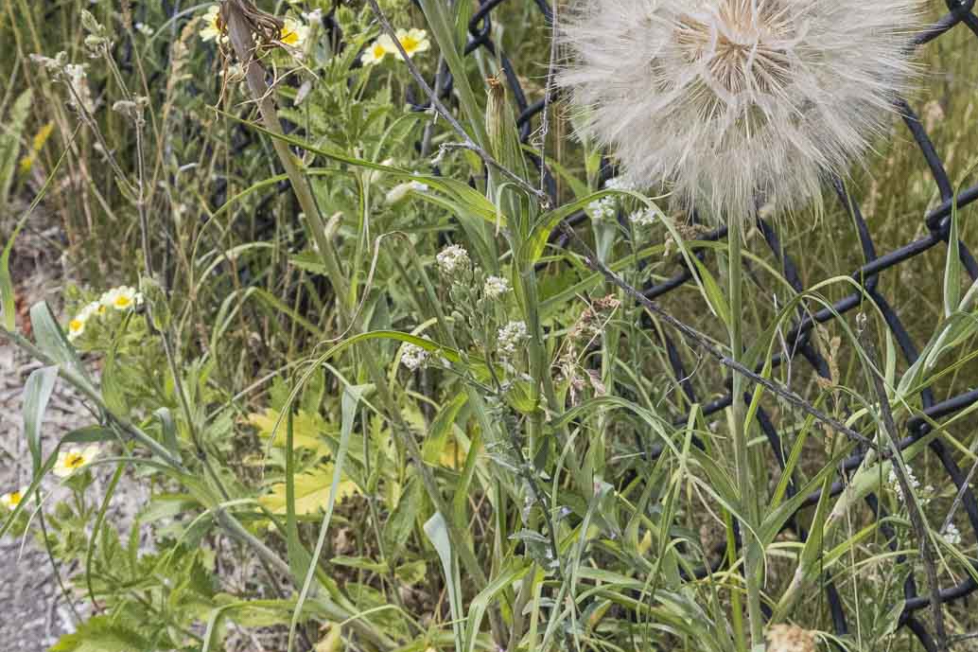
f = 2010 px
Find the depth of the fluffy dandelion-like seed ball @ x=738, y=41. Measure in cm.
53.2 centimeters or so.
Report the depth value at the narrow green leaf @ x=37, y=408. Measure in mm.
That's 591 millimeters.
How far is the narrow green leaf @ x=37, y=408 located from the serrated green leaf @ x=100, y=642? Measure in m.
Just about 0.123 meters.
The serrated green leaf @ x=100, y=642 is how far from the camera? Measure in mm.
Around 676 millimeters.
